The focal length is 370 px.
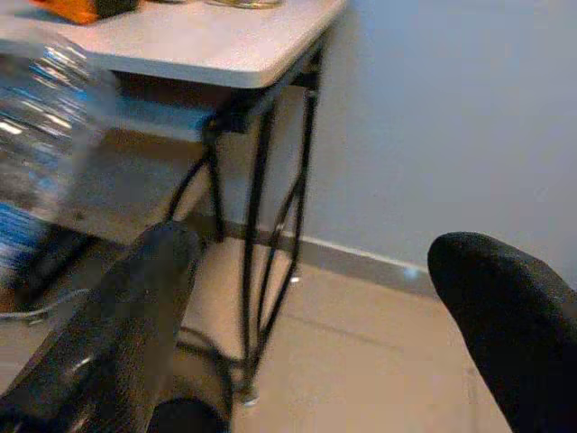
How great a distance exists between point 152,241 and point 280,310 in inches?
33.65

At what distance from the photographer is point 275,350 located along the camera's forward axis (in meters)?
0.84

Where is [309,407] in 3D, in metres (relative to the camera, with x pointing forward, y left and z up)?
(0.779, -0.044, -0.416)

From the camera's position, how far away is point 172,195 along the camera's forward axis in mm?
690

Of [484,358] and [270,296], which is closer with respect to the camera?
[484,358]

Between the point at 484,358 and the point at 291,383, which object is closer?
the point at 484,358

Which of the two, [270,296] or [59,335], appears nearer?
[59,335]

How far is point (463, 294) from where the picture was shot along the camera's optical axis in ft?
0.28

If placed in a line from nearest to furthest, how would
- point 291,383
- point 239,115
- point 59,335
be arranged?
point 59,335, point 239,115, point 291,383

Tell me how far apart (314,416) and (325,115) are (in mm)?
634

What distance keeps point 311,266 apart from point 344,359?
267mm

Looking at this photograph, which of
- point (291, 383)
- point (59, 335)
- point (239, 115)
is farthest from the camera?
point (291, 383)

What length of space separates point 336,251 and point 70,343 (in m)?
0.95

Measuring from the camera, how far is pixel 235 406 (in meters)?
0.77

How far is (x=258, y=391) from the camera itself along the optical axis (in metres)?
0.79

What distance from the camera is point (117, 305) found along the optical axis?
0.204 feet

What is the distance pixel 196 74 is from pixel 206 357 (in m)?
0.67

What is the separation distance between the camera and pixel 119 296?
0.06 metres

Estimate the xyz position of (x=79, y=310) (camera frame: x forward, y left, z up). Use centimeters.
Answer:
(6.2, 3.6, -1.7)

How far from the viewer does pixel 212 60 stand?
303 millimetres

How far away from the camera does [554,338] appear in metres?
0.06

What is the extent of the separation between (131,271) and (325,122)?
29.20 inches

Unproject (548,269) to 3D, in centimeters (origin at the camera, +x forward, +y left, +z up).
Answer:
(7.5, -5.4, -1.2)
